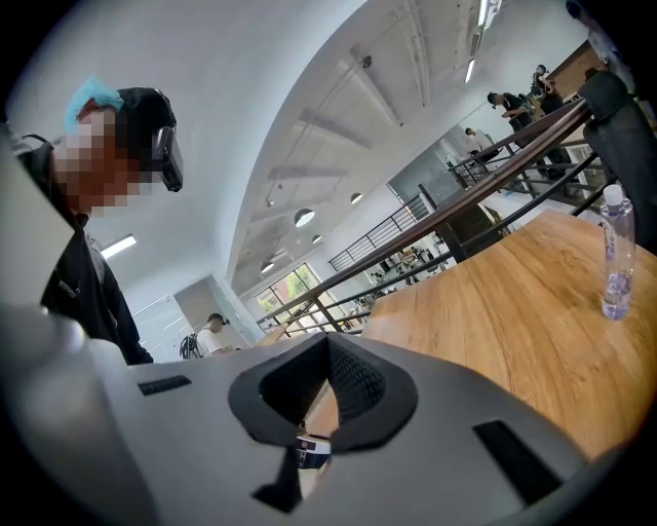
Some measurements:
### Tell me the distance from the viewpoint to the point at (241, 209).
A. 2.4 feet
B. 4.6 feet
B

### how far between the point at (356, 323) and the point at (241, 209)
A. 20.4 feet
B. 31.7 feet
C. 13.1 feet
C

### How far is the point at (232, 296) from me, looking through this camera?
A. 8.3 feet
B. 5.6 feet
A

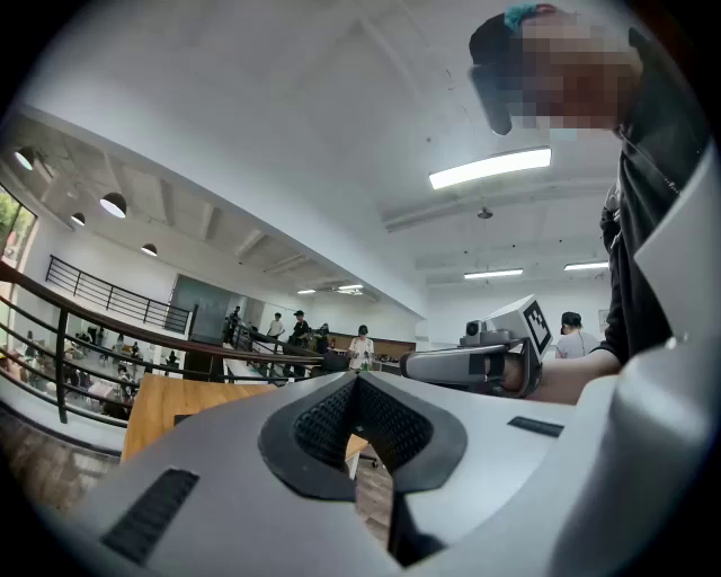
### Tell me the distance from the viewpoint to the point at (376, 203).
A. 2.2 feet
B. 8.3 feet
C. 4.2 feet
B

### how far between the point at (237, 255) and the point at (343, 330)
A. 14.9 feet
B. 58.5 feet
C. 116.1 feet
D. 29.5 feet
A

### How far is the point at (435, 335) from me, looking through this camera?
A. 13.1 feet
B. 28.6 feet
A

